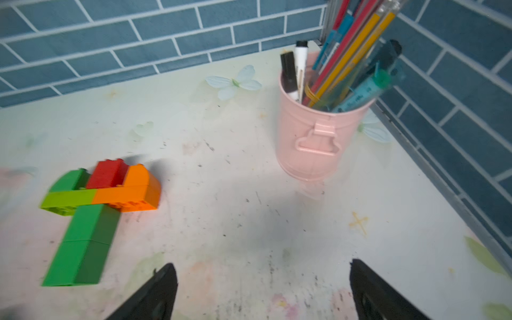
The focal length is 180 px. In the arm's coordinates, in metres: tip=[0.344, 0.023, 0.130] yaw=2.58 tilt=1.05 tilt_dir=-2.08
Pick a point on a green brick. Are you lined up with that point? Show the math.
Green brick: at (93, 224)
Spot straight below the gripper: (268, 281)
Error right in the image ≈ -0.201 m
Error up in the image ≈ 0.049 m
Image right, in the arm's axes = (cos(yaw), sin(yaw)) = (cos(2.58), sin(2.58)) = (-0.846, 0.533)
Image up, in the arm's axes = (-sin(yaw), cos(yaw)) = (-0.533, -0.846)
Move = error right × image right + error up × image up = -0.201 × (-0.846, 0.533) + 0.049 × (-0.533, -0.846) = (0.144, -0.149) m
Goal = tip + move = (0.344, 0.023) + (0.144, -0.149) = (0.488, -0.126) m
Distance to move = √(0.144² + (-0.149)²) = 0.207 m
Lined up (within 0.02 m)? 0.207 ≥ 0.02, so no
